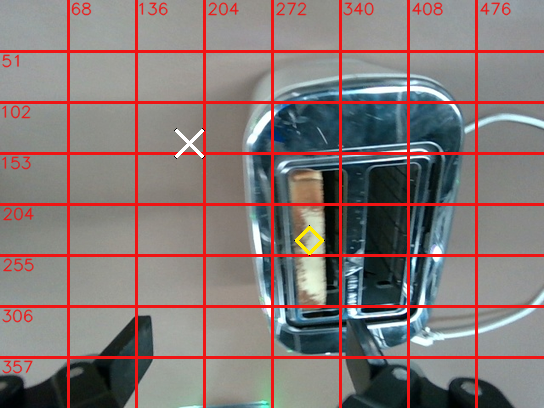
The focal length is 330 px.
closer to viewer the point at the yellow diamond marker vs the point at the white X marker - the point at the yellow diamond marker
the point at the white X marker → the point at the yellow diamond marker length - 22.0 cm
